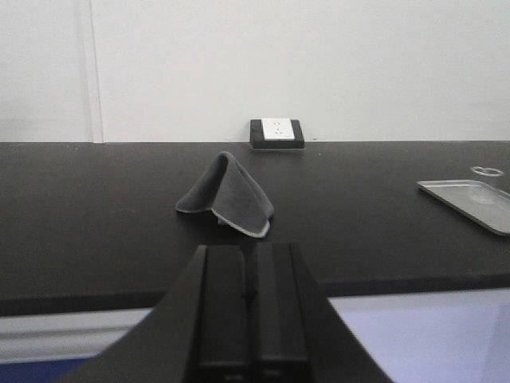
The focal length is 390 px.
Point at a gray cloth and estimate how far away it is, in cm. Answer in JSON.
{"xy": [231, 196], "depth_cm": 59.0}
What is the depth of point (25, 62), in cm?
102.3
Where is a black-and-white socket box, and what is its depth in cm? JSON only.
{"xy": [276, 133], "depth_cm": 109.9}
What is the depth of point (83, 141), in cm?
110.1
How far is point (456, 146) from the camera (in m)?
1.18
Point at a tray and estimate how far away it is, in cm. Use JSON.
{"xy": [470, 199], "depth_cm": 73.6}
